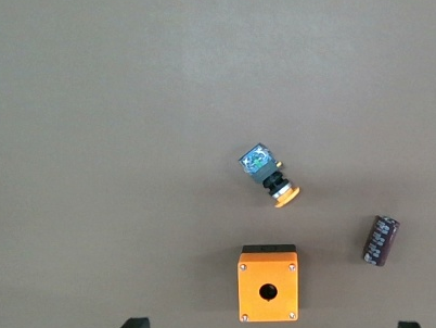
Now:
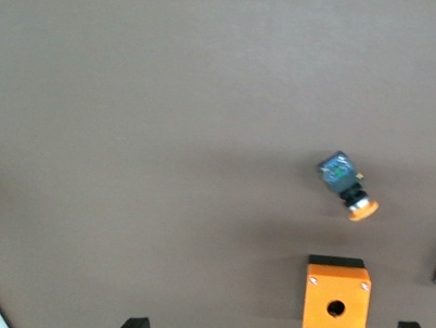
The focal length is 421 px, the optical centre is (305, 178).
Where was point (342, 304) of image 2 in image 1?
[273, 287]
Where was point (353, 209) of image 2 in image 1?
[276, 196]
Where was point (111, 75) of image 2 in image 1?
[31, 91]
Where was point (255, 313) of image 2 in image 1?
[197, 307]
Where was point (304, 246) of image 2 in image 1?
[236, 237]
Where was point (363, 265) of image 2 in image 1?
[294, 249]
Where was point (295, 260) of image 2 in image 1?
[229, 251]
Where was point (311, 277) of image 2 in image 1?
[242, 264]
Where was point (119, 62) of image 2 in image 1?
[38, 78]
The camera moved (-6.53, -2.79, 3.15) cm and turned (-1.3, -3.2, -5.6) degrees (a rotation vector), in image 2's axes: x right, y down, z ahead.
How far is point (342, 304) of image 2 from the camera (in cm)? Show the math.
Match in image 1: (273, 287)
Lens distortion: small
Corrected for the turn = (273, 287) rotated by (1.3, 3.2, 5.6) degrees = (287, 274)
Shift in x = 287 - 342 = -55 px
Pixels from centre = 287 - 305 = -18 px
Depth = (focal length * move right - pixels from centre * move ahead) / shift = (421 * (-6.53) - (-18) * 3.15) / (-55) = (-2749.13 - (-56.7)) / (-55) = -2692.43 / (-55) = 49.0 cm
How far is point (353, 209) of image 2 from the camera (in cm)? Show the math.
Match in image 1: (276, 196)
Lens distortion: small
Corrected for the turn = (276, 196) rotated by (1.3, 3.2, 5.6) degrees = (298, 185)
Shift in x = 298 - 353 = -55 px
Pixels from centre = 298 - 305 = -7 px
Depth = (focal length * move right - pixels from centre * move ahead) / shift = (421 * (-6.53) - (-7) * 3.15) / (-55) = (-2749.13 - (-22.05)) / (-55) = -2727.08 / (-55) = 49.6 cm
